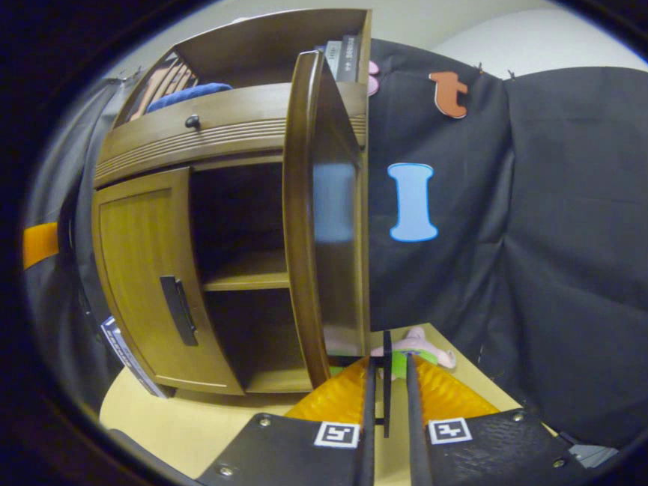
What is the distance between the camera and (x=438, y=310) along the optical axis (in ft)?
2.92

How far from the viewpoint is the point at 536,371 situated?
54.4 centimetres

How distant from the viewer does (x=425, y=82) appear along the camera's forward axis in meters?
0.72

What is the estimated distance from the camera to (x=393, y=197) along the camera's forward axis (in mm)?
816

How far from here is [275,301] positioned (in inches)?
30.22

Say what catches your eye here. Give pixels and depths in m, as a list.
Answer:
- plush toy (421,344): 0.586 m

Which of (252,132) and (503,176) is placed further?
(503,176)

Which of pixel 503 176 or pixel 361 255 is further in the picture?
pixel 503 176

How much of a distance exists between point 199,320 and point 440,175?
893 mm

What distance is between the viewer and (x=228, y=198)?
2.082 feet

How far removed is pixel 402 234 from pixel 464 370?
0.56 metres

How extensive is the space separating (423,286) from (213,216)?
79.6cm

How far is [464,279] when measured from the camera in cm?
87.0

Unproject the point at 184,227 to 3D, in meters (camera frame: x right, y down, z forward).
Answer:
(-0.228, -0.032, 0.340)

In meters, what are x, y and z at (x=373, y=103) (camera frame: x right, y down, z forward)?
(0.147, -0.605, 0.760)

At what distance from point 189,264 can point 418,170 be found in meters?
0.78

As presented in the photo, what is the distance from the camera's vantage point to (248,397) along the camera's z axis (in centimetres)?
47.9
